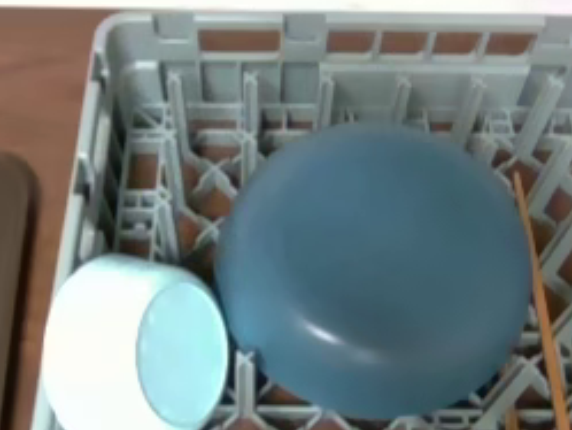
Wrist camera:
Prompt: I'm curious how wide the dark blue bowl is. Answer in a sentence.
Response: It's about 18.5 cm across.

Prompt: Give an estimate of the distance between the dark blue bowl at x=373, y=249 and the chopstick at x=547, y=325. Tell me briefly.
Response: About 15.1 cm.

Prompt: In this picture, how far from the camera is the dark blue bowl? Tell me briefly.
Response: Roughly 43.4 cm from the viewpoint.

